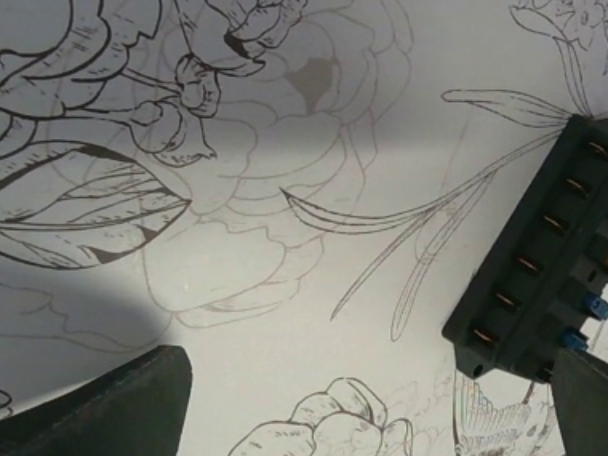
How far are the surface at (4,258) and the surface at (276,213) from each other in cm? Use a full sentence.
In the real scene, the surface at (4,258) and the surface at (276,213) are separated by 6.2 cm, point to point.

The surface at (31,228) to the surface at (124,130), how far in cm? Use a full sentence.
As the crow flies, the surface at (31,228) to the surface at (124,130) is 2.6 cm.

is the surface at (42,440) more distant from the lens than the surface at (23,293)
No.

Now determine: the surface at (124,130) or the surface at (399,135), which is farther from the camera? Use a full sentence.
In this photo, of the surface at (124,130) and the surface at (399,135), the more distant one is the surface at (399,135).

For this photo, is the surface at (276,213) or the surface at (4,258) closer to the camera? Use a full sentence.
Out of the surface at (276,213) and the surface at (4,258), closest to the camera is the surface at (4,258).

Are the camera and the surface at (31,228) separated by more than 6 cm?
Yes.

